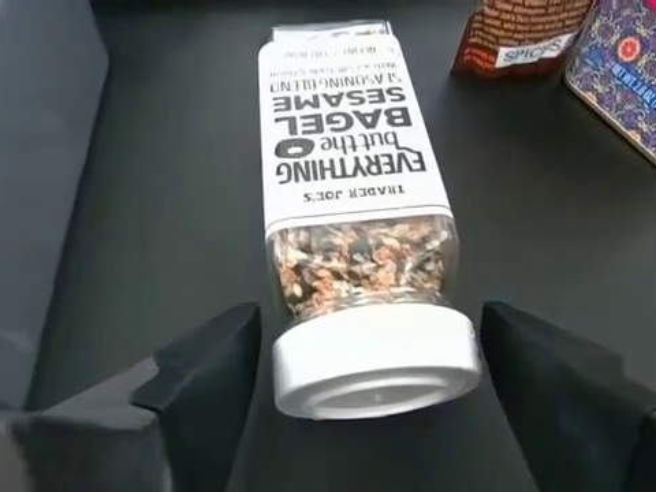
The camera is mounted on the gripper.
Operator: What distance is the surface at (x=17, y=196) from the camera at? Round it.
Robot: 11 cm
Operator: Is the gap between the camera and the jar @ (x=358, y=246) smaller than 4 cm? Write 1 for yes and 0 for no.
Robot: 0
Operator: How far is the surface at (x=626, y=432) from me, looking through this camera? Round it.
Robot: 6 cm
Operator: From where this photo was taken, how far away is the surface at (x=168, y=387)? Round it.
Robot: 6 cm
